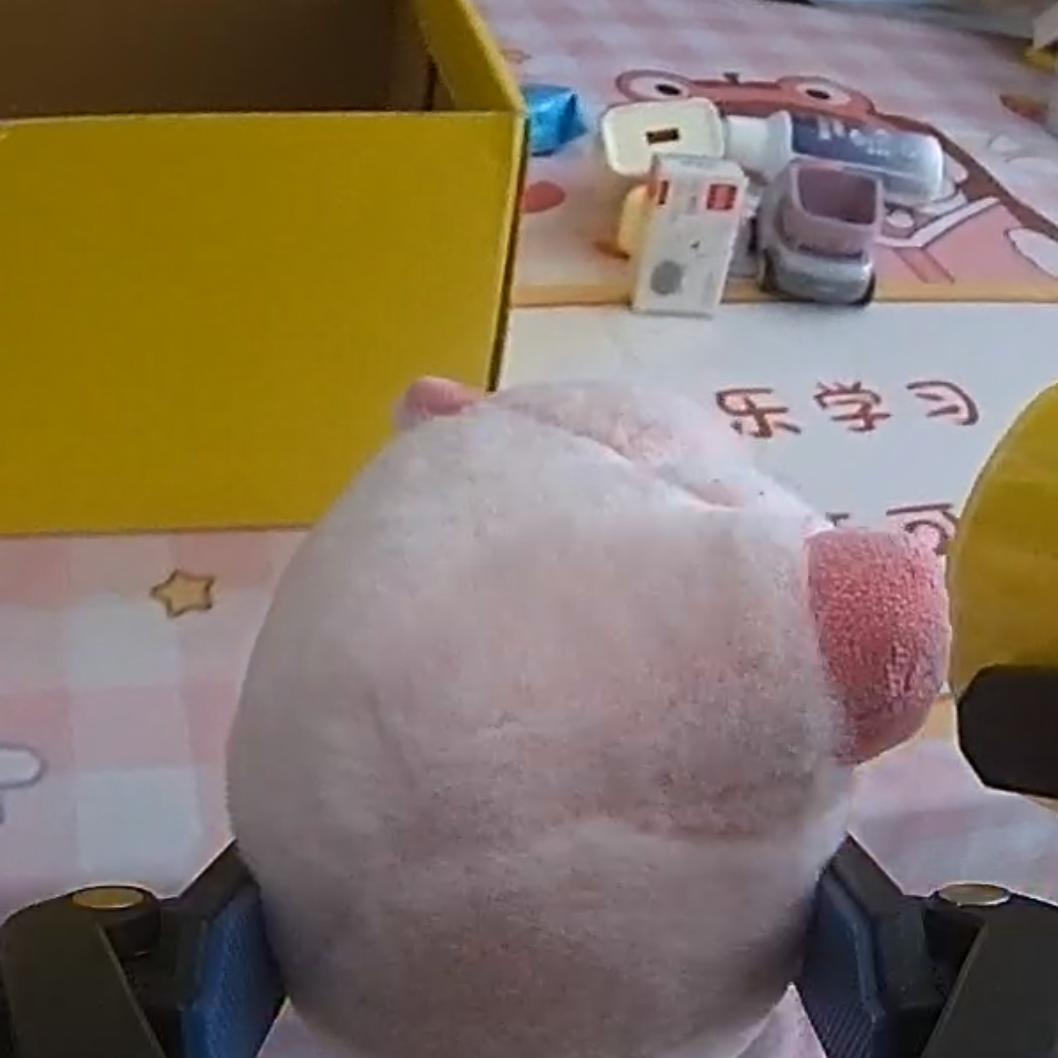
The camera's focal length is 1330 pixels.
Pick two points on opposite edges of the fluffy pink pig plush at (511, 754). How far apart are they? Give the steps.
Actual size ~ 5.4 cm
Edges: (251, 658), (821, 869)
Size in the image = sqrt((821 - 251)**2 + (869 - 658)**2) = 608 px
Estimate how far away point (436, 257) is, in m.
0.294
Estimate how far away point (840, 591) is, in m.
0.110
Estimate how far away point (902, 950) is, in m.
0.100
